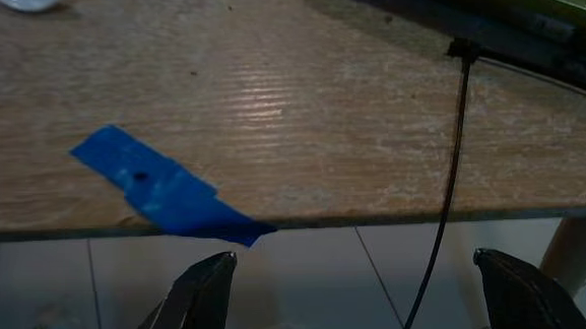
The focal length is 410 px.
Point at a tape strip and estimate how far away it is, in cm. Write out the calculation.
Pixel: (179, 202)
Endpoints: (151, 222), (186, 170)
Size in pixels = √((186 − 151)² + (222 − 170)²) = 63 px
Real size ≈ 2.2 cm
Distance from the camera = focal length × real size ÷ size in pixels = 410 × 2.2 ÷ 63 = 14.3 cm
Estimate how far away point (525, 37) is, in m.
0.168
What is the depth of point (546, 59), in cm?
16.4
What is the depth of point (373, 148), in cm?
14.8
